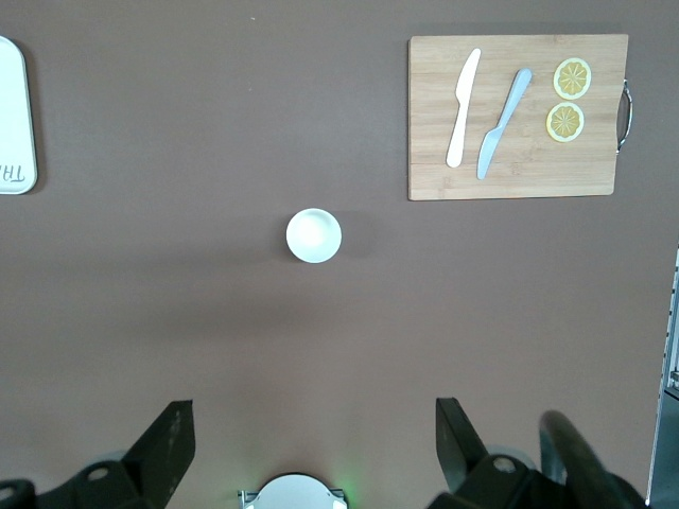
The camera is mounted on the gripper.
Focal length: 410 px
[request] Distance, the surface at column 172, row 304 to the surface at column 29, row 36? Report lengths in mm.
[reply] roughly 435 millimetres
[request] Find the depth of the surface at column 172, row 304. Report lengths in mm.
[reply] roughly 663 millimetres
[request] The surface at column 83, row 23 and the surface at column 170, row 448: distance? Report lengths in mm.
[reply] roughly 678 millimetres
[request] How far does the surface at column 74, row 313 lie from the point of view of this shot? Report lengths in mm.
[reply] roughly 657 millimetres
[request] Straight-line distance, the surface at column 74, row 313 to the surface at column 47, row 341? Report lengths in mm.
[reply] roughly 69 millimetres
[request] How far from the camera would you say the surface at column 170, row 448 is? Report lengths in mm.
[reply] roughly 128 millimetres
